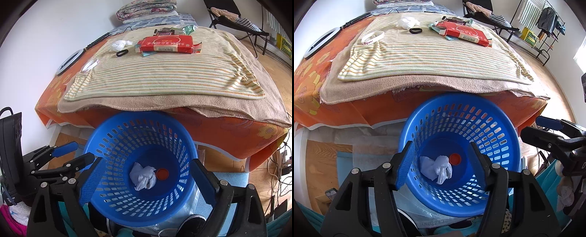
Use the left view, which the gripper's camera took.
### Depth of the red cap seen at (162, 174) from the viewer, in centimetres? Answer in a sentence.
The depth of the red cap seen at (162, 174) is 38.7 cm.

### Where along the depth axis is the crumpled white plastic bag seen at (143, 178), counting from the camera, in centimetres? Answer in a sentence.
Looking through the camera, the crumpled white plastic bag seen at (143, 178) is about 37.4 cm away.

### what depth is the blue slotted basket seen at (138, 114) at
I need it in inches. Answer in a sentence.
The distance from the camera to the blue slotted basket seen at (138, 114) is 10.2 in.

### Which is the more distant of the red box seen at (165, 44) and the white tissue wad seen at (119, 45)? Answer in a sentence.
Of the red box seen at (165, 44) and the white tissue wad seen at (119, 45), the one farther from the camera is the white tissue wad.

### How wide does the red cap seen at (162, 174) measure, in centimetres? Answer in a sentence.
In reality, the red cap seen at (162, 174) is 4.9 cm wide.

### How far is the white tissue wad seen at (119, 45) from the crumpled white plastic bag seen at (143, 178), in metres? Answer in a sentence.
Going straight from the white tissue wad seen at (119, 45) to the crumpled white plastic bag seen at (143, 178) covers 0.469 m.

